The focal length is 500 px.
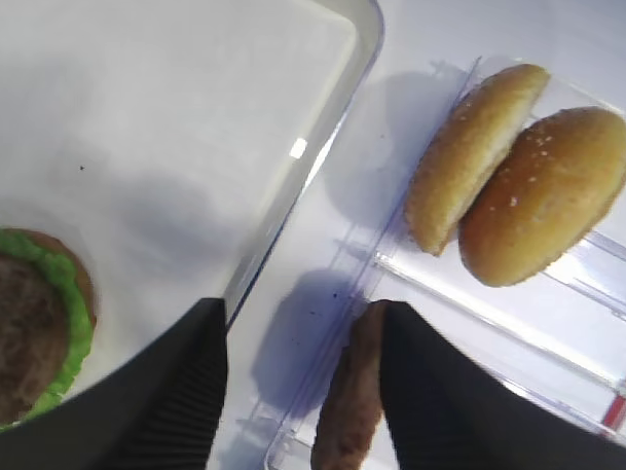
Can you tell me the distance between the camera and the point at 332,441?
8.49 inches

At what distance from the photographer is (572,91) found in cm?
28.8

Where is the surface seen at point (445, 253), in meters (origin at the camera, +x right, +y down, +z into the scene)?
(0.078, 0.011, 0.298)

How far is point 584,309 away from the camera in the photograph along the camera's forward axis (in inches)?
11.62

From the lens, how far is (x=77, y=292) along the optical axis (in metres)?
0.287

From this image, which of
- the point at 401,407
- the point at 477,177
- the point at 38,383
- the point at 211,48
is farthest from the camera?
the point at 211,48

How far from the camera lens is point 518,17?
11.24 inches

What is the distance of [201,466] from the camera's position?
0.327 ft

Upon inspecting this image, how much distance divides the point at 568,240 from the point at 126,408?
0.604 ft

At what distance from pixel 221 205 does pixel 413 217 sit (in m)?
0.125

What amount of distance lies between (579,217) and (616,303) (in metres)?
0.129

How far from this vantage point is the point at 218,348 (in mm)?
110

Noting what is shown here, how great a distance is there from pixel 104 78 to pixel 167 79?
0.124ft

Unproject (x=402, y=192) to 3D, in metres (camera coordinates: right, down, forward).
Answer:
(0.053, -0.025, 0.296)

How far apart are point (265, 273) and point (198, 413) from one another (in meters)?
0.207

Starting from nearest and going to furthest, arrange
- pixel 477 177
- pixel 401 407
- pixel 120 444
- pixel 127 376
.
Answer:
pixel 120 444, pixel 127 376, pixel 401 407, pixel 477 177

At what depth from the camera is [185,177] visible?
0.984ft

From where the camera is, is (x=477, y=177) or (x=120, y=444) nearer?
(x=120, y=444)

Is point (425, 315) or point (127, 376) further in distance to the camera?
point (425, 315)

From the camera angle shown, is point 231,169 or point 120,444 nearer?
point 120,444

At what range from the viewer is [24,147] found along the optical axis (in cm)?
30.4

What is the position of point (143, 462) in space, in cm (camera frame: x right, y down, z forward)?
(-2.1, 2.8, 6.4)

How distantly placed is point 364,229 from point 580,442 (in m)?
0.235
